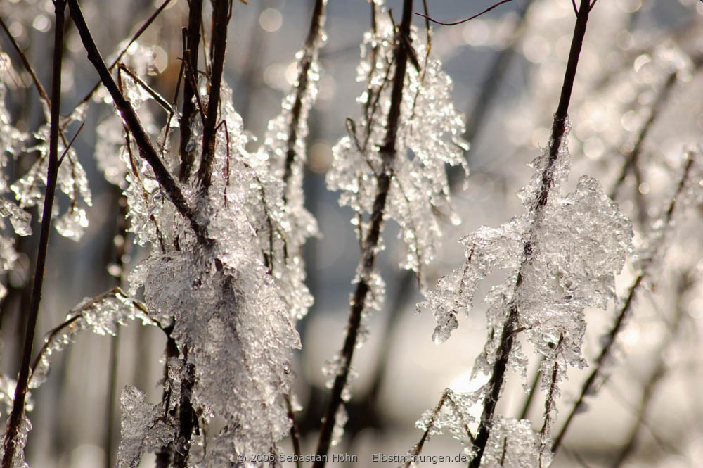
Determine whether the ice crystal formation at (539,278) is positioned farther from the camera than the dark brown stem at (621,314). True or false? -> False
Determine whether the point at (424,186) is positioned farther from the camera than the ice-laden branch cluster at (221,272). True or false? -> True
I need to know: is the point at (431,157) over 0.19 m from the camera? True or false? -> True
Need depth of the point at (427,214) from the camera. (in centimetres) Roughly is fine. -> ~42 cm
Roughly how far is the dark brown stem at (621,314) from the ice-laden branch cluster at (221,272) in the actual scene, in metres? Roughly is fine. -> ~0.22 m
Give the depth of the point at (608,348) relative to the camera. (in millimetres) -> ~446 mm
